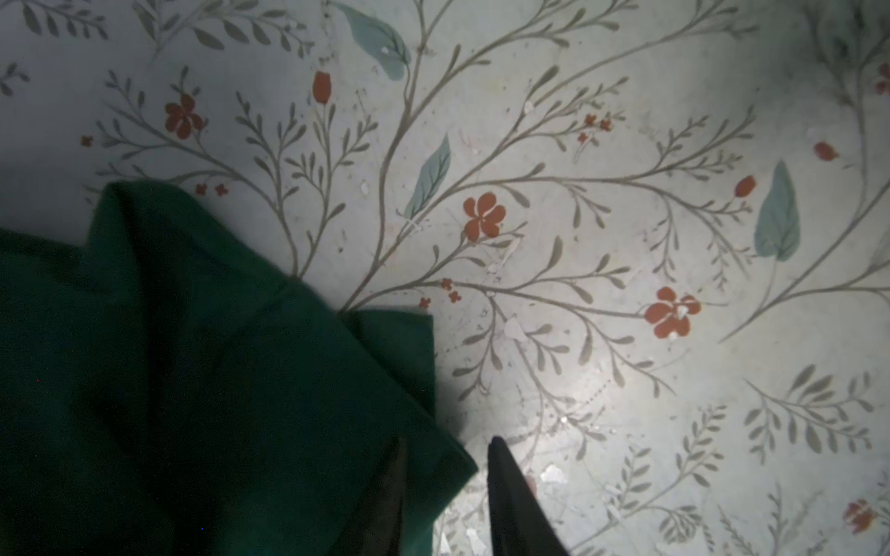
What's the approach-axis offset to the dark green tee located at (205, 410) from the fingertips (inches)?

0.4 inches

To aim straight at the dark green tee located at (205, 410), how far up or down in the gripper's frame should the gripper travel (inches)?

0.4 inches up

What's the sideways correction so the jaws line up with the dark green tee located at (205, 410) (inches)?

2.9 inches to the left

